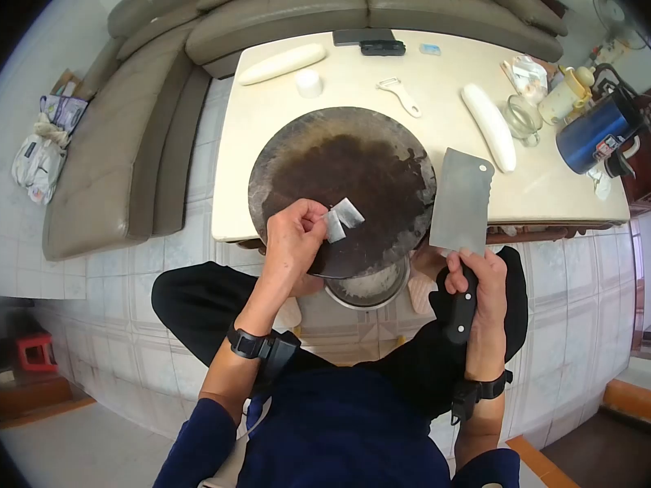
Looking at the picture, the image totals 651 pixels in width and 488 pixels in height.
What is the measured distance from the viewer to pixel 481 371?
0.255 m

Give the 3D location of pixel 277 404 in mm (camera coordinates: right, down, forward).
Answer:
(-74, 235, 308)

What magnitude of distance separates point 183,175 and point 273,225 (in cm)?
90.6

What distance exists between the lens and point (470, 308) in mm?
259

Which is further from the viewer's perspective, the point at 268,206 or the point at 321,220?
the point at 268,206

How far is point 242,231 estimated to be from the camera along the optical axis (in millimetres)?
448

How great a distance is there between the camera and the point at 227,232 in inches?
17.74

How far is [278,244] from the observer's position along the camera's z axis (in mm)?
304

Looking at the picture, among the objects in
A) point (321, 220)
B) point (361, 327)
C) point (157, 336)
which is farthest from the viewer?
point (157, 336)

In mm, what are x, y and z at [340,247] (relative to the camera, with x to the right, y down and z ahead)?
(22, 5, 379)

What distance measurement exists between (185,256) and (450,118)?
3.549ft

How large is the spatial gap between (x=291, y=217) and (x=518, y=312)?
41.3cm

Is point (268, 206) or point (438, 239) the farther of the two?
point (268, 206)

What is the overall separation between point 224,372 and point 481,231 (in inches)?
15.67

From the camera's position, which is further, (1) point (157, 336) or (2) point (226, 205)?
(1) point (157, 336)

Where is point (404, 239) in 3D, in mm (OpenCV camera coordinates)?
(119, -8, 366)

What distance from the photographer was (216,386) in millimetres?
284

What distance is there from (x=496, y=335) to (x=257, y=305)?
0.301m

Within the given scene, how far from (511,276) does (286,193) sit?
425mm

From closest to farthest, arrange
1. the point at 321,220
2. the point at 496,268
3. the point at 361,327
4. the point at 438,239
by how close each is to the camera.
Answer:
the point at 496,268, the point at 438,239, the point at 321,220, the point at 361,327

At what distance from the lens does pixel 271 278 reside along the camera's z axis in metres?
0.300

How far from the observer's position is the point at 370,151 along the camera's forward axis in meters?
0.399

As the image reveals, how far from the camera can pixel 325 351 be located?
84.2 centimetres
